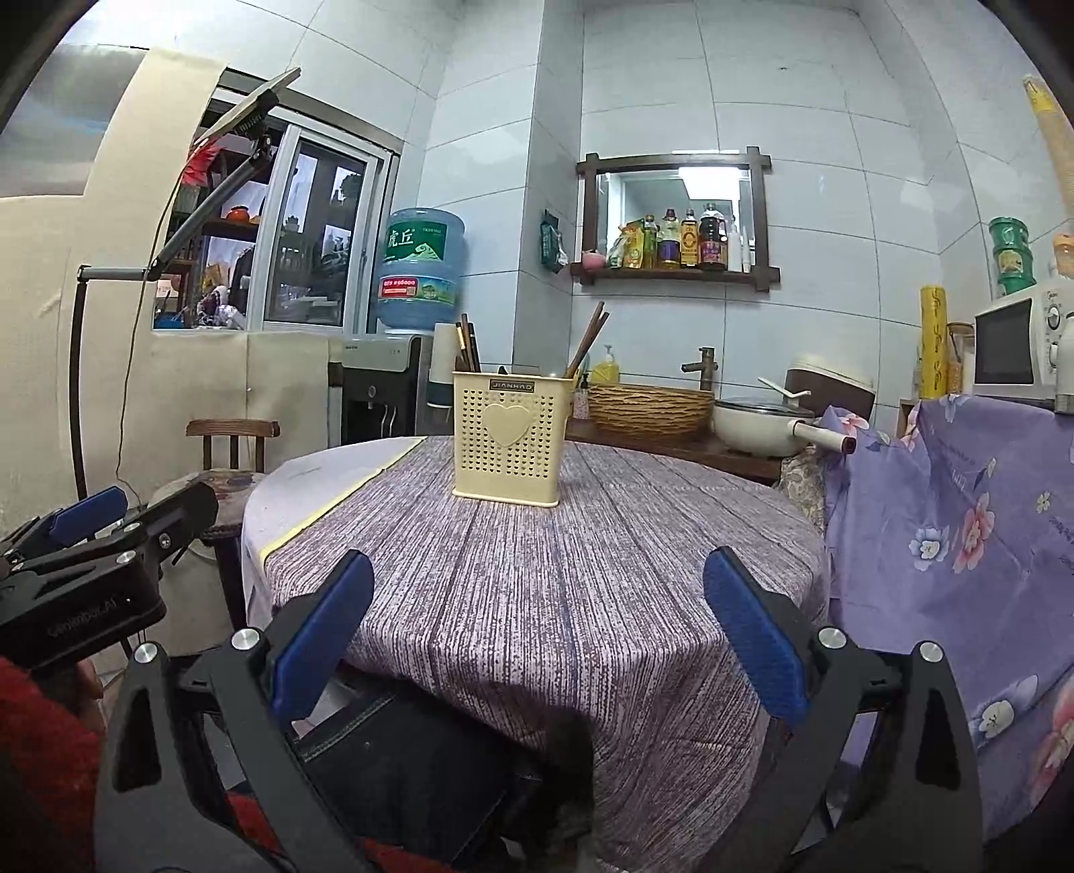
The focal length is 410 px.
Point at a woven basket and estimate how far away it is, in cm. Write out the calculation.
Pixel: (643, 410)
Edges: (647, 435), (651, 386)
Size in the image = sqrt((651 - 647)^2 + (435 - 386)^2) = 49 px
Actual size ≈ 12.9 cm
Depth = focal length * actual size / size in the image = 410 * 12.9 / 49 = 107.9 cm
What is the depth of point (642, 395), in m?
1.038
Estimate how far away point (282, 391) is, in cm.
104.9
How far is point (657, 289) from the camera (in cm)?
139.9
